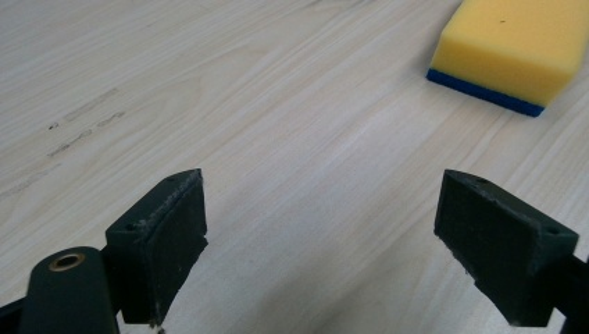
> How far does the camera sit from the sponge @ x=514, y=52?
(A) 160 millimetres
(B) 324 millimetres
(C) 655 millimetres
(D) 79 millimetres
A
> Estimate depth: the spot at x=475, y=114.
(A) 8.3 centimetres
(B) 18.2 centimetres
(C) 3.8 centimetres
B
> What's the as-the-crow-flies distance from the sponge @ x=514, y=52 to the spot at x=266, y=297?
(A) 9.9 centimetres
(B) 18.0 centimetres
B
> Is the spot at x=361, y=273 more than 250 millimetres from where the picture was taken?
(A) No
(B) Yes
A
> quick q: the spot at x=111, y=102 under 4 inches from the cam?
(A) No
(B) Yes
A
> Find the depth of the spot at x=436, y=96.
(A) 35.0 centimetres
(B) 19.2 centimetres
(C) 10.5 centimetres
B
